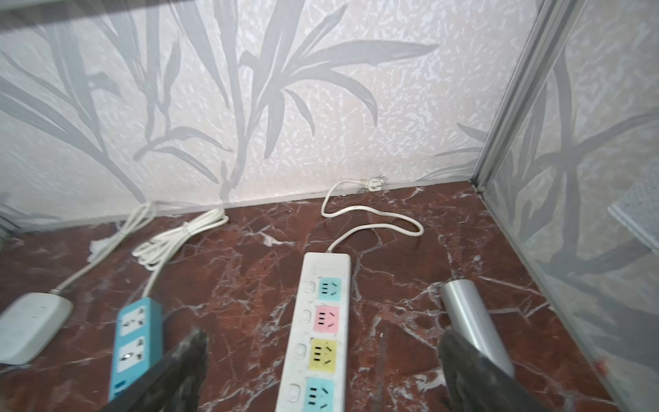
Which is positioned closer to the gripper's fingertips, the blue plastic power strip seen at <138, 332> or the silver cylinder?
1) the blue plastic power strip
2) the silver cylinder
Answer:
2)
Left or right: which way does the white power strip seen at <312, 387> travel to reach the silver cylinder in this shot?
1) right
2) left
Answer:
1)
Is the silver cylinder down or up from the white power strip seen at <312, 387>, going by the image?
1) down
2) up
Answer:
2)
